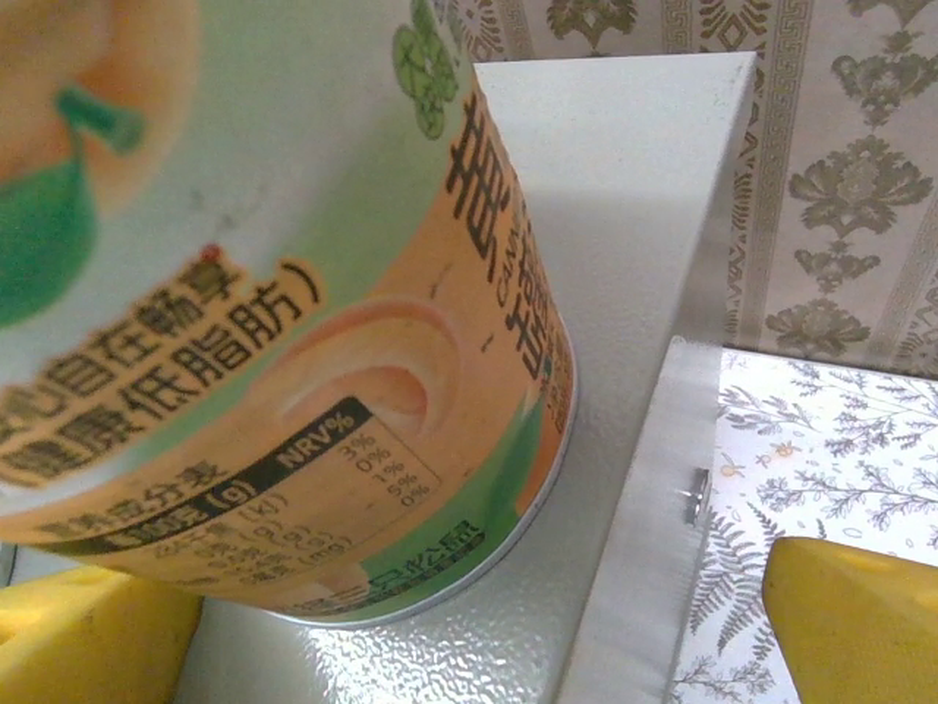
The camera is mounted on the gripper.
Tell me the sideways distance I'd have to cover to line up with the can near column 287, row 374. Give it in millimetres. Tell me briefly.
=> Best guess: 15 mm to the left.
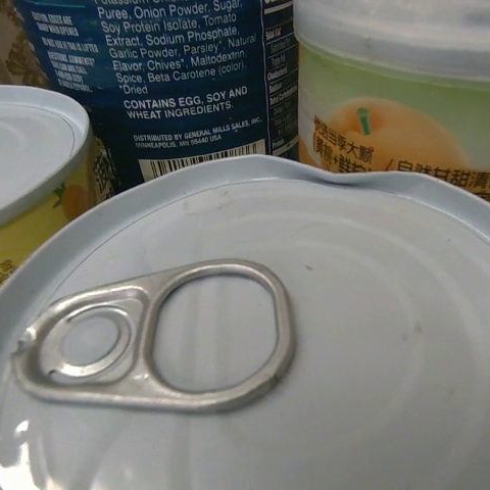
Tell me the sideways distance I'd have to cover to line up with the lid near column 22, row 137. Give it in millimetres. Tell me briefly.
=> Best guess: 58 mm to the left.
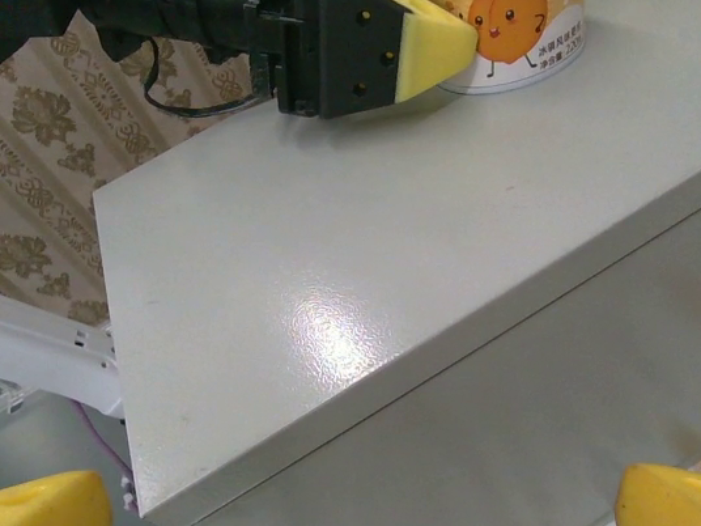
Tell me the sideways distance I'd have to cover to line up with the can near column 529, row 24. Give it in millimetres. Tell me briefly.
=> Best guess: 71 mm to the right.
